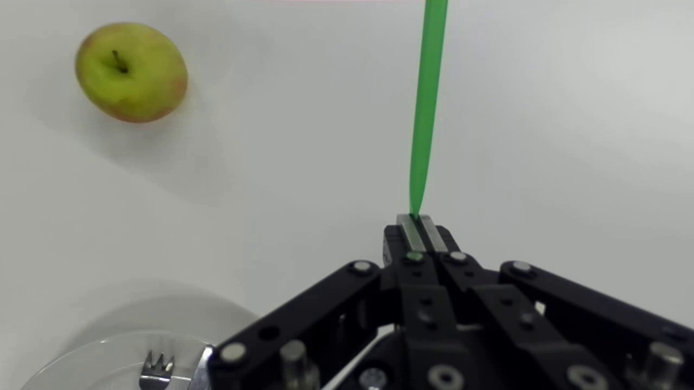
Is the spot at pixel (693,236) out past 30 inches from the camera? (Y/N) N
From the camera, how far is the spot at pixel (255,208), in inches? 12.7
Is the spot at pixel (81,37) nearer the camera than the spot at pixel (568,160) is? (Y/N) Y
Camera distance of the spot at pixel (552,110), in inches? 13.6
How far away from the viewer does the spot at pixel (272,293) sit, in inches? 13.3
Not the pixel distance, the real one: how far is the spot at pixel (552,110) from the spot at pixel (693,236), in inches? 8.6
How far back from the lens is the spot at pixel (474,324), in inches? 4.1
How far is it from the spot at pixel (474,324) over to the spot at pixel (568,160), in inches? 12.6
